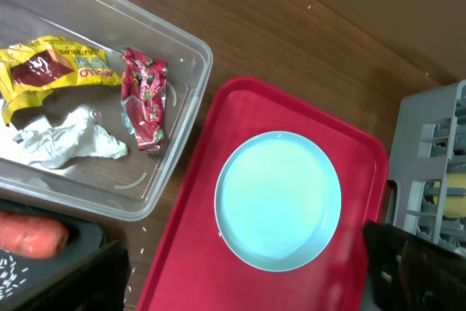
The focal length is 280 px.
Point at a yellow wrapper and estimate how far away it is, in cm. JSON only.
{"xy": [45, 64], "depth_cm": 26.7}
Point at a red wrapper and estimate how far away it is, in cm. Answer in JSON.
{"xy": [144, 74], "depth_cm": 32.9}
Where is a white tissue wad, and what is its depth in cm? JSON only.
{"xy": [79, 138], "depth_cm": 29.9}
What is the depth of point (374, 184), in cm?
45.8
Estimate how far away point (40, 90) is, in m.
0.260
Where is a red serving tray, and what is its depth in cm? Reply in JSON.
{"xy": [202, 280], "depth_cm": 34.5}
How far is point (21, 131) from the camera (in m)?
0.290
